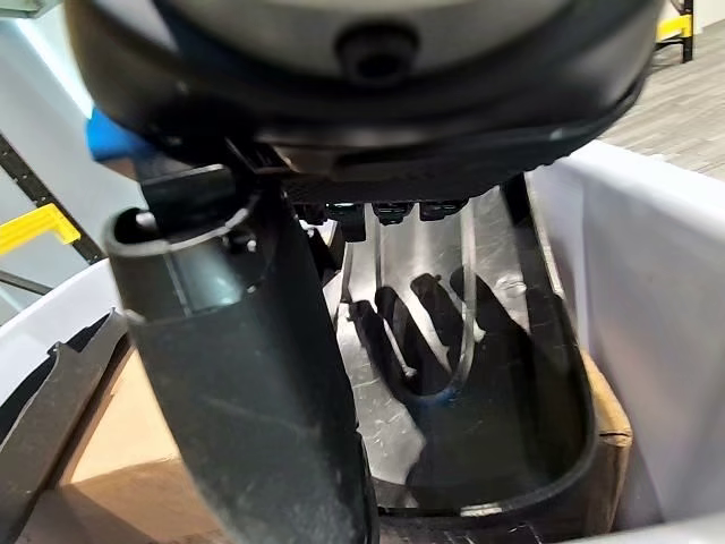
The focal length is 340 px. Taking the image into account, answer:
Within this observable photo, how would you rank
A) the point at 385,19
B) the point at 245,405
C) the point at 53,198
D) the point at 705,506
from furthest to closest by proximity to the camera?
the point at 53,198
the point at 705,506
the point at 245,405
the point at 385,19

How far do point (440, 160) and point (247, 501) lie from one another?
7.7 cm

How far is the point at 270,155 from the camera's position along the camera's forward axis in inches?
2.37

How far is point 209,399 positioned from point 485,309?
0.389 feet

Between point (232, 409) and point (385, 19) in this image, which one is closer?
point (385, 19)

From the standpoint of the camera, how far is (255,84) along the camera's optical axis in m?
0.05

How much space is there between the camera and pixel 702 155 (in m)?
0.89

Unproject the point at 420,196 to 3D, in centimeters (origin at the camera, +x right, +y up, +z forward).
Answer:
(1.4, 2.1, 8.3)

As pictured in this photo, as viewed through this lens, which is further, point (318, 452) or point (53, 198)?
point (53, 198)

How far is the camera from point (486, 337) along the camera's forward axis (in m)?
0.14

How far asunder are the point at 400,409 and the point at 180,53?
12.5 cm

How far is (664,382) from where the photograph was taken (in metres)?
0.12

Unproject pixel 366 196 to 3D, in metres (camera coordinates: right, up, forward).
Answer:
(0.001, 0.020, 0.080)

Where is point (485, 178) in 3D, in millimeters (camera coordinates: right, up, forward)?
(26, 22, 72)

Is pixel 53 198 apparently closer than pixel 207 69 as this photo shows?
No

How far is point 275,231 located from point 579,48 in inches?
2.12

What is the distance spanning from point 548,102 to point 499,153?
11 mm

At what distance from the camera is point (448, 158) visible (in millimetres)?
62

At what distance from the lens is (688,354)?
107 millimetres

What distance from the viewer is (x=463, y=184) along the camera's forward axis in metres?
0.08

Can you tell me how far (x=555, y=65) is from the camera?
48 millimetres

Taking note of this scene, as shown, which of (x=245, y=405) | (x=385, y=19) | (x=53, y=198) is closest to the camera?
(x=385, y=19)

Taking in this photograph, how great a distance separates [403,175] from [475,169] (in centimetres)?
1.4
